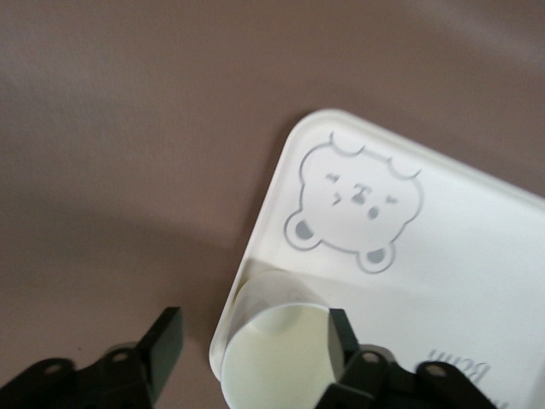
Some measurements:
Relative to the jaws and in their own frame, the tray located at [477, 256] is 0.176 meters to the right, 0.014 meters up and 0.106 meters forward.
